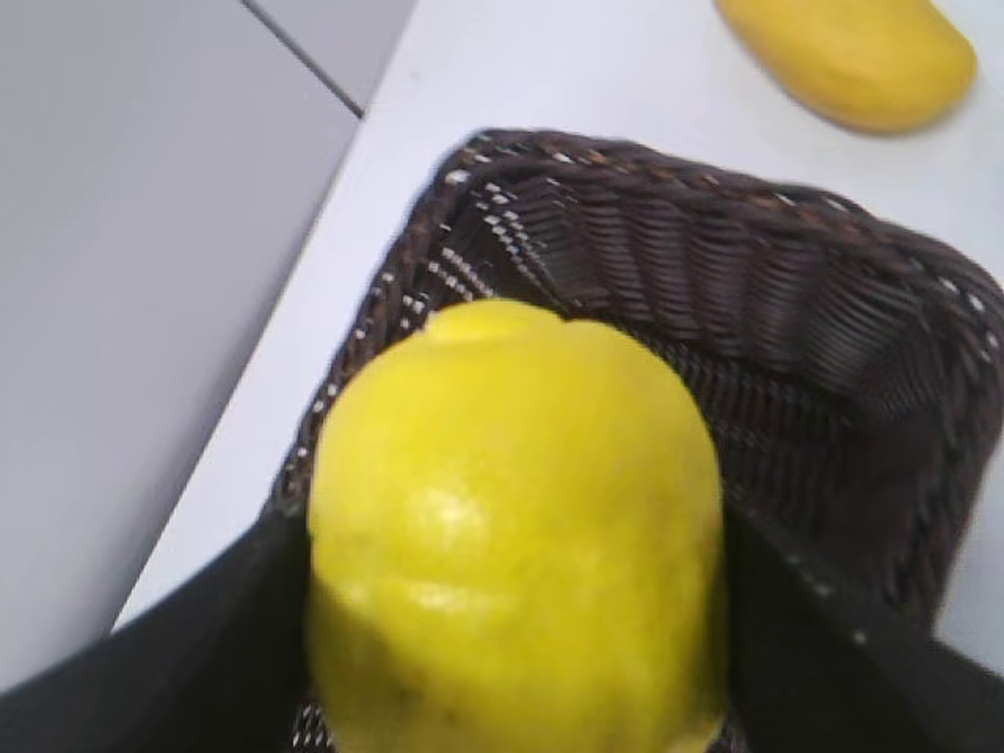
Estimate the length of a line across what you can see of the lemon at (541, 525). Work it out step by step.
Actual span ~ 5.7 cm
Opposite edges: (308, 525), (722, 525)
Apparent span = 722 - 308 = 414 px
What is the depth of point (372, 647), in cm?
9.4
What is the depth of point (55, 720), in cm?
6.5
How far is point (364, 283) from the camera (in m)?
0.445
